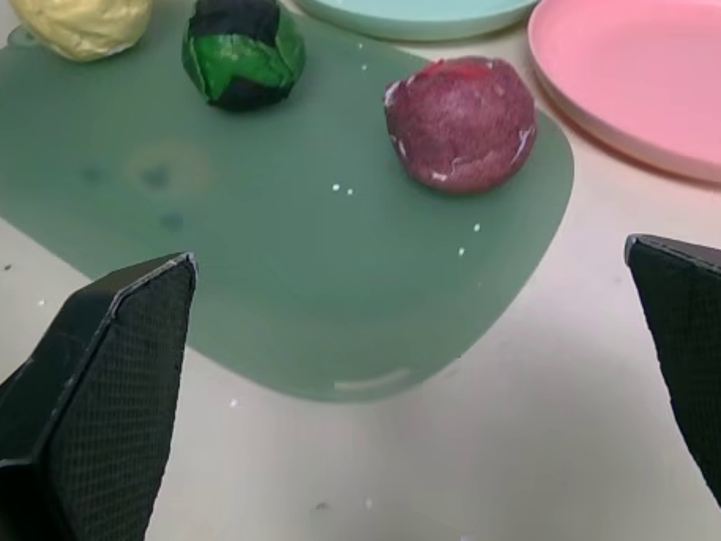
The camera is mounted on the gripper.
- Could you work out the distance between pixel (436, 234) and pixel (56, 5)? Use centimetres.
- About 22.2 cm.
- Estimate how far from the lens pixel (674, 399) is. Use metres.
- About 0.091 m.
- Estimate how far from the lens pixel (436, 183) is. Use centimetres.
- About 26.2 cm.
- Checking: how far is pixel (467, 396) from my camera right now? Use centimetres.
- About 21.5 cm.
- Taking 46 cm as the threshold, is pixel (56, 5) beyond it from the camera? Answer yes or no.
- No.
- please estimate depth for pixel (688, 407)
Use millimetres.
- About 87 mm.
